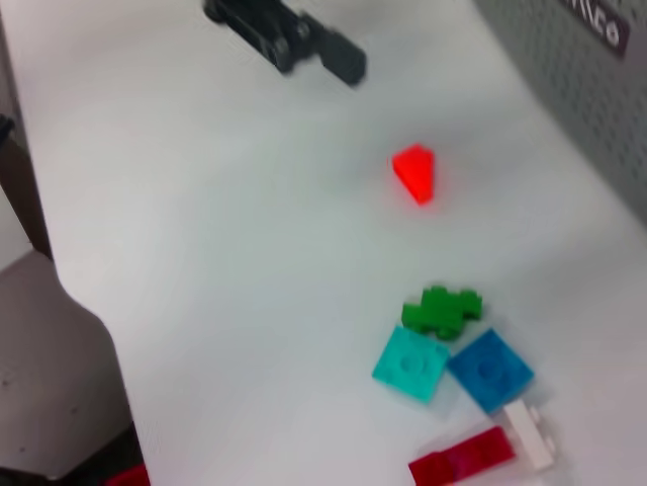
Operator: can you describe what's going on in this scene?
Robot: a few colorful toy building pieces are spread out on a white table, most of them grouped together with a bright red one off on its own. a dark gripper-like part pokes in from the top, and there's a grey perforated panel at the upper right.
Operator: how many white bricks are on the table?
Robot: just one
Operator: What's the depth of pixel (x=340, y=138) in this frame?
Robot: ~16.1 in
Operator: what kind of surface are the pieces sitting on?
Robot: they're on a smooth white tabletop.
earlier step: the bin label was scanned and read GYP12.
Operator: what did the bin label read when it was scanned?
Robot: GYP12
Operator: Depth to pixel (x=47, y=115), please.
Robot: ~18.6 in
